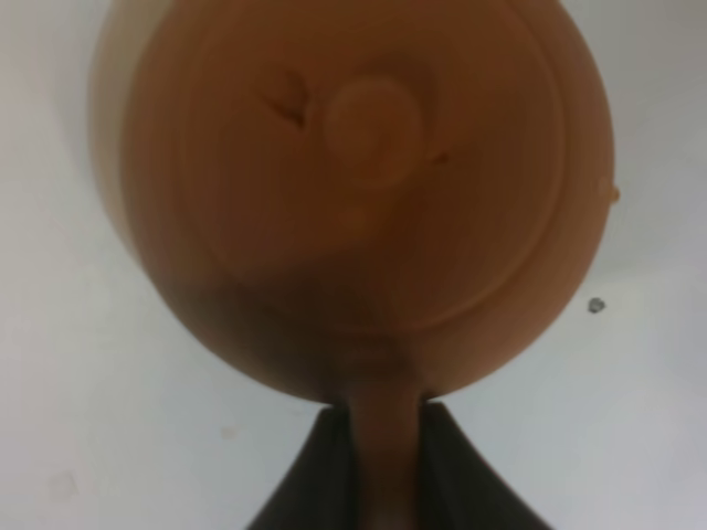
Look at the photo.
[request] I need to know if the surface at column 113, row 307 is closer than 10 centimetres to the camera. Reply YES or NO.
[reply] NO
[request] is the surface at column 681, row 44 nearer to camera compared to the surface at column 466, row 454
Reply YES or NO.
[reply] NO
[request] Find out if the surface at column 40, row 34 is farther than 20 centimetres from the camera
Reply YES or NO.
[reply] NO
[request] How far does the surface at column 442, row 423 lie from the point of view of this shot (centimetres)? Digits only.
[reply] 10.6
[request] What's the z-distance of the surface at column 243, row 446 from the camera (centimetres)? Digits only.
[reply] 19.9
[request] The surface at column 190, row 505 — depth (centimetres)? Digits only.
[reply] 20.4
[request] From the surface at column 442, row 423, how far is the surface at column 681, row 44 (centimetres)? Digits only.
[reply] 12.7
